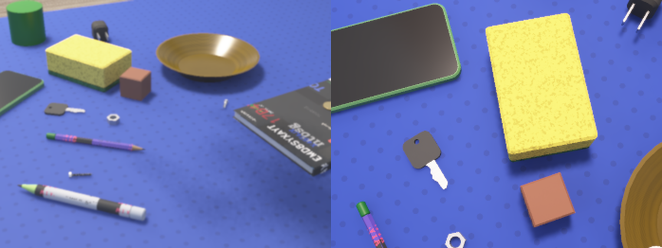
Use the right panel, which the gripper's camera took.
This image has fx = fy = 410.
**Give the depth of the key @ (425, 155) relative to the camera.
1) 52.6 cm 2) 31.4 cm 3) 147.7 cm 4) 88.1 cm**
2

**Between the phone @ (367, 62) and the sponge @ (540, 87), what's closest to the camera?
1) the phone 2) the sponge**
2

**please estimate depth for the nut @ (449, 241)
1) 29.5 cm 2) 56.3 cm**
1

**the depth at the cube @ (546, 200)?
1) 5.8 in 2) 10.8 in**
2

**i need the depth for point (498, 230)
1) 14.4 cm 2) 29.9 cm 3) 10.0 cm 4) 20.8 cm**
2

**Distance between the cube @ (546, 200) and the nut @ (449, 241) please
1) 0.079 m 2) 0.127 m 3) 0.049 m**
1

